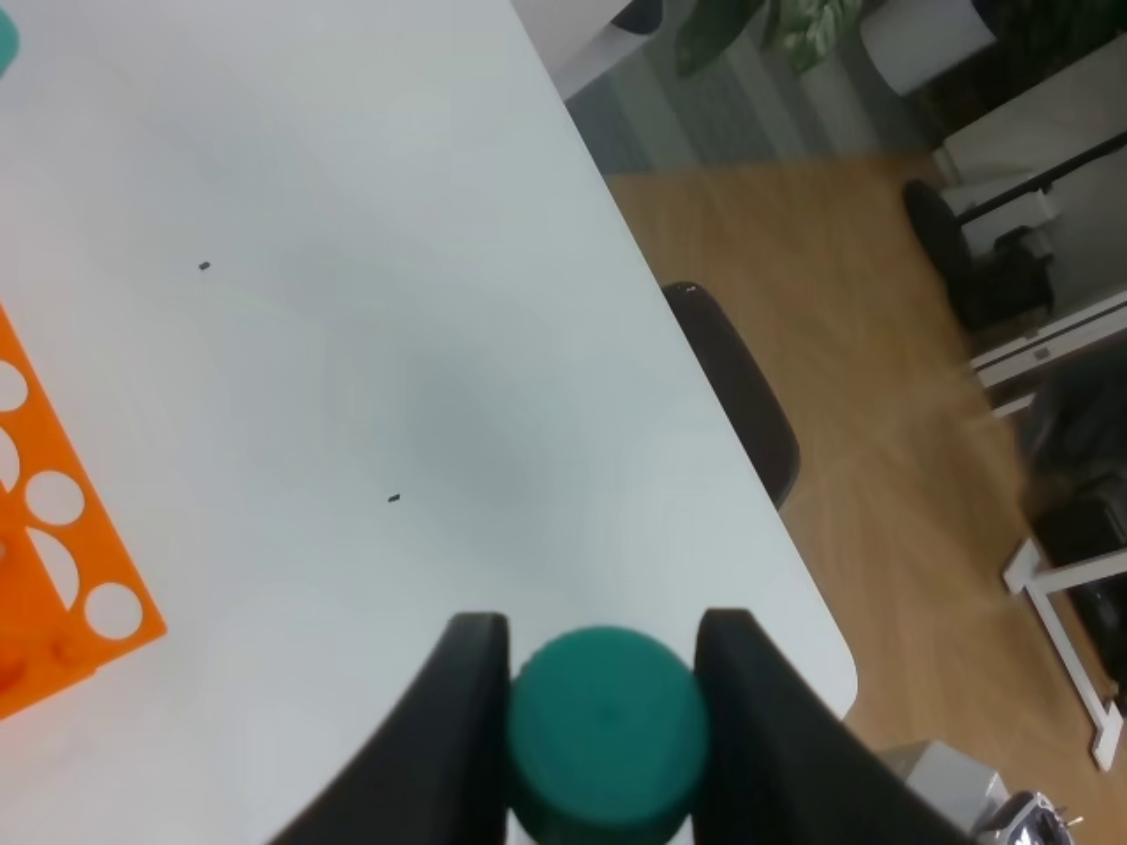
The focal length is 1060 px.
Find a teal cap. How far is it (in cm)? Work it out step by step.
Pixel: (608, 720)
Edges: (508, 735), (707, 735)
Size in the image = 707 - 508 = 199 px
Actual size ≈ 1.9 cm
Distance = focal length * actual size / size in the image = 1060 * 1.9 / 199 = 10.1 cm
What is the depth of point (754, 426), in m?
1.201
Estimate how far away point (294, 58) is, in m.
0.511
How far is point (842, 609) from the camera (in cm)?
232.7
